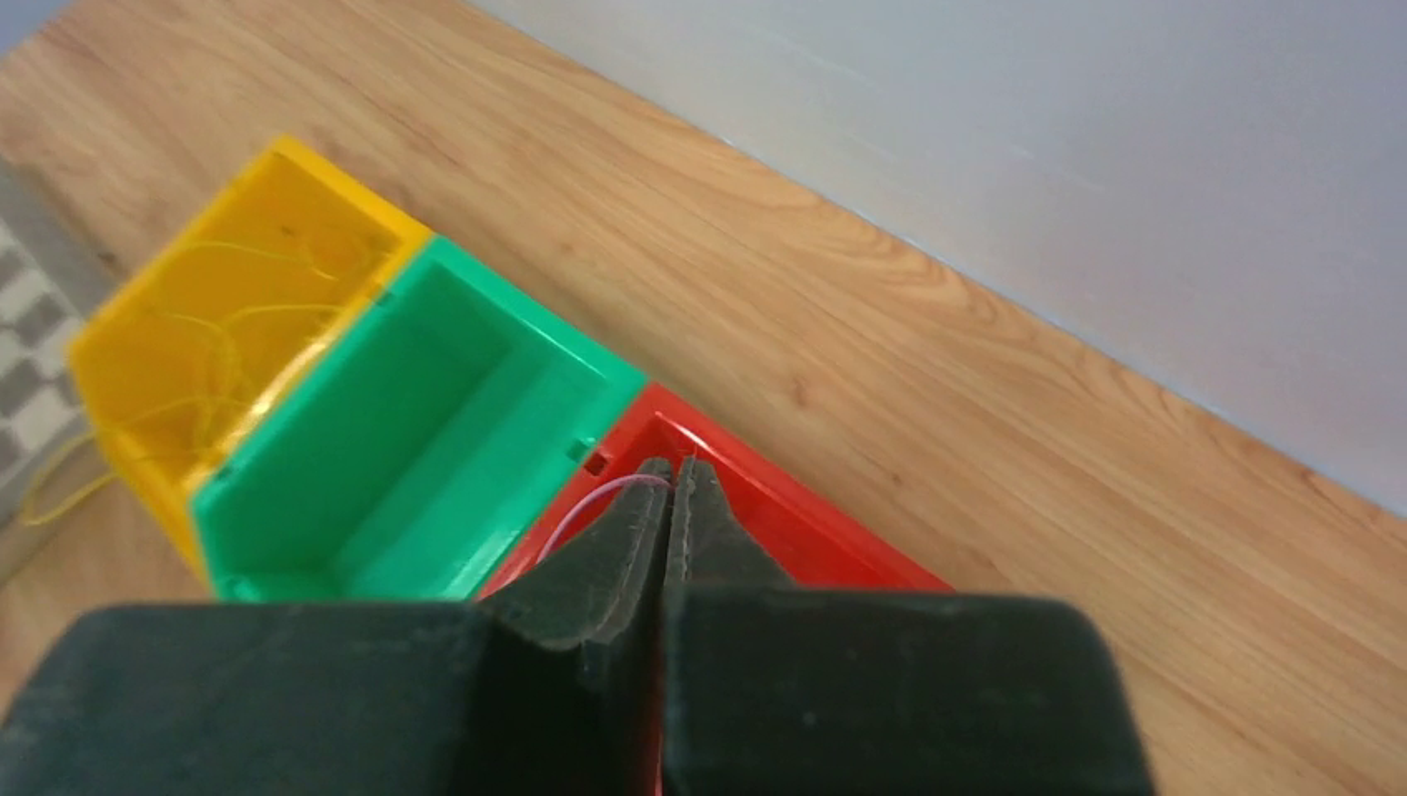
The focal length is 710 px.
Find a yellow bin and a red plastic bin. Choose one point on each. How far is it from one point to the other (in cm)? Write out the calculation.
Yellow bin: pixel (221, 322), depth ~ 35.1 cm
Red plastic bin: pixel (818, 543), depth ~ 21.9 cm
Offset across the image ~ 28.6 cm
Depth offset = 35.1 - 21.9 = 13.2 cm
Distance = sqrt(offset across the image**2 + depth offset**2) = sqrt(28.6**2 + 13.2**2) = 31.5 cm
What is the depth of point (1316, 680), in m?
0.24
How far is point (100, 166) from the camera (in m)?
0.49
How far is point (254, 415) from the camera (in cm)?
27.9
